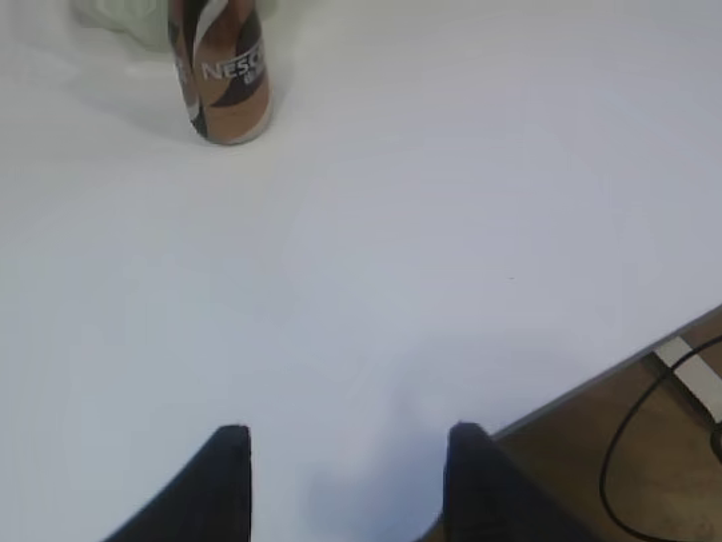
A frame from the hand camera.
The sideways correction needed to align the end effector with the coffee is 7.4 centimeters left.
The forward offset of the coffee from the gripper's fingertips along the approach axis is 32.8 centimeters.
